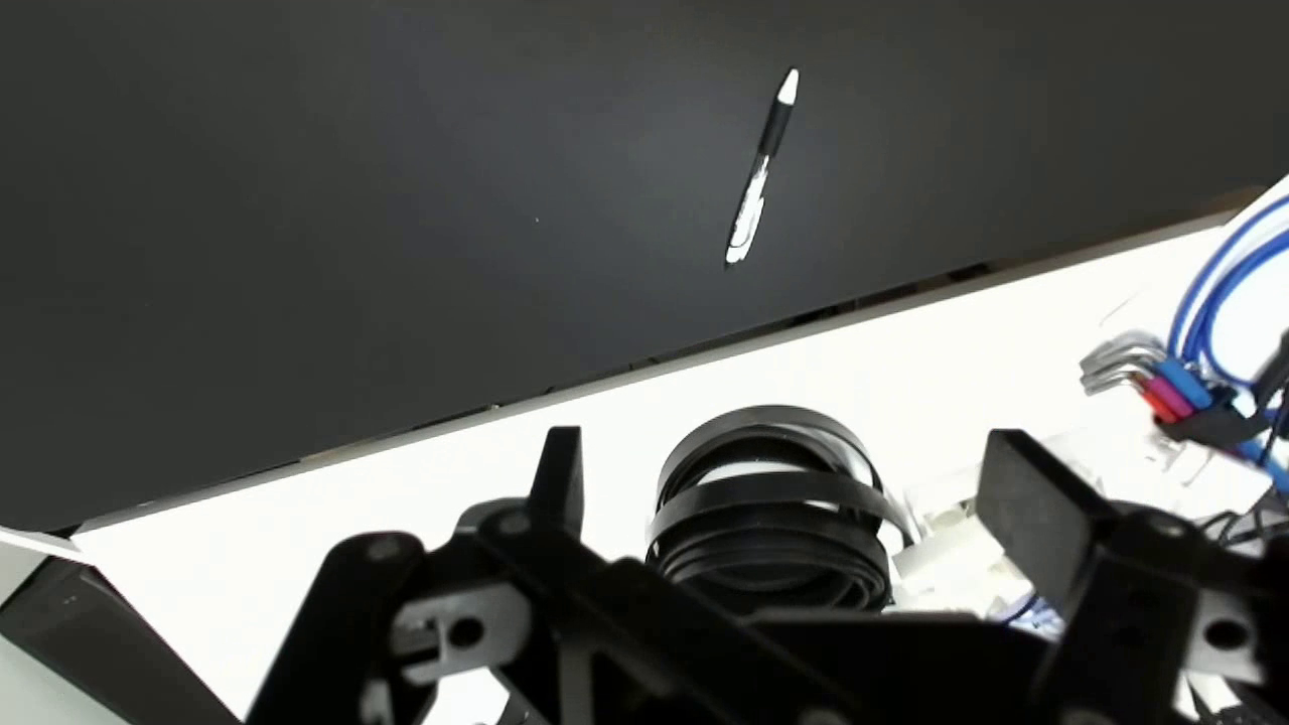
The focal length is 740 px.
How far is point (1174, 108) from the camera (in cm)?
48.5
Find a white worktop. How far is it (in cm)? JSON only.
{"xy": [283, 514], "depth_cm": 65.7}
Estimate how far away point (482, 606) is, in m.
0.11
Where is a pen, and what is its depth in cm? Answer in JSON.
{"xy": [760, 171], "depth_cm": 49.3}
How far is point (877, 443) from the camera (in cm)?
62.8
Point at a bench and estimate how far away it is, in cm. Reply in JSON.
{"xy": [352, 202], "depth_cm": 50.0}
